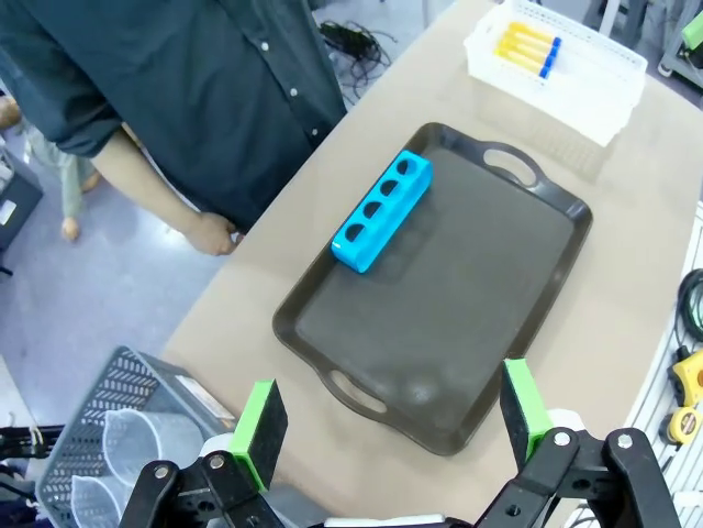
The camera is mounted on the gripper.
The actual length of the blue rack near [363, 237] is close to 173 mm.
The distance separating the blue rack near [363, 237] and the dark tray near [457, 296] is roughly 144 mm.
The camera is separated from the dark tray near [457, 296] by 503 mm.
